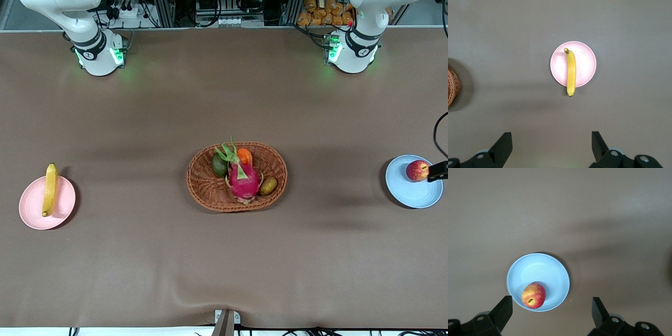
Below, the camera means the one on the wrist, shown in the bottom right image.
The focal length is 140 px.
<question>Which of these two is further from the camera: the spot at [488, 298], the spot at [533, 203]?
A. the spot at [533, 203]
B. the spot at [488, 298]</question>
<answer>B. the spot at [488, 298]</answer>
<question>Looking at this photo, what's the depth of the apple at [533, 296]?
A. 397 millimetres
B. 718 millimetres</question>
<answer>A. 397 millimetres</answer>
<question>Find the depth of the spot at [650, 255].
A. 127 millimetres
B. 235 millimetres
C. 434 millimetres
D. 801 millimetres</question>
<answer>C. 434 millimetres</answer>
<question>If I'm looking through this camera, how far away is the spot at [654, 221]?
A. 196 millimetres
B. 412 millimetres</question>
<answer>B. 412 millimetres</answer>
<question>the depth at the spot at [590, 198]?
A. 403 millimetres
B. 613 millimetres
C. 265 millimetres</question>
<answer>A. 403 millimetres</answer>
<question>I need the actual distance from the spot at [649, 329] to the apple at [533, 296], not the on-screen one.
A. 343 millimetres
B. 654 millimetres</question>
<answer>A. 343 millimetres</answer>
